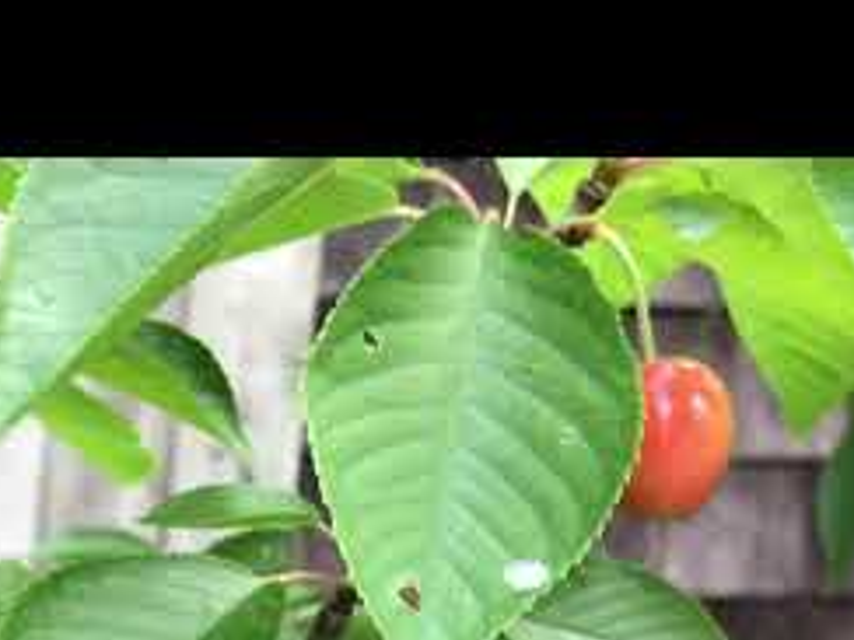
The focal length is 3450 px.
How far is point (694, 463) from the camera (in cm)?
56.3
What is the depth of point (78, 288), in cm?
42.8
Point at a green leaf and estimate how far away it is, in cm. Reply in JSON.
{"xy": [467, 435], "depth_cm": 43.2}
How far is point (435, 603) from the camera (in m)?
0.419
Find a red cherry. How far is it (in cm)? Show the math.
Position in the image: (680, 442)
Edges: (666, 519), (694, 361)
Apparent span = sqrt((694 - 666)^2 + (519 - 361)^2) = 160 px
Real span: about 2.6 cm
Distance = focal length * real span / apparent span = 3450 * 2.6 / 160 = 56.1 cm
